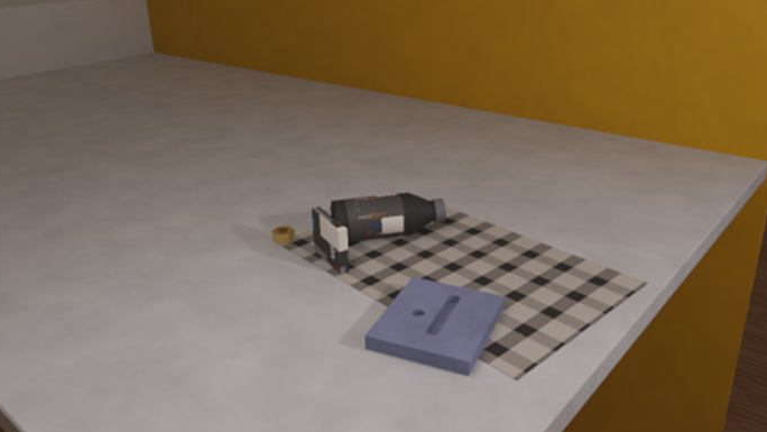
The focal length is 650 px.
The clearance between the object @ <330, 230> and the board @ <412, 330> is 8.1 cm.
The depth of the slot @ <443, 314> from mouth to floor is 0.8 cm.
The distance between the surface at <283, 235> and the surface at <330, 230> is 9.8 cm.
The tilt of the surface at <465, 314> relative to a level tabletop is 0°.
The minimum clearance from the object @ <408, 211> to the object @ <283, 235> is 4.8 cm.
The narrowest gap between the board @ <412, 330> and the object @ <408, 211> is 11.1 cm.
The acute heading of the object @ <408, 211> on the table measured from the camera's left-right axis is 13°.
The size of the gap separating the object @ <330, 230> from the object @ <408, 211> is 1.3 cm.
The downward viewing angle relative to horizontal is 24°.
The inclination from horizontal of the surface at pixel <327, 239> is 90°.
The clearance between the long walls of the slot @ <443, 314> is 1.3 cm.
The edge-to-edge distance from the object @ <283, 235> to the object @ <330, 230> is 3.8 cm.
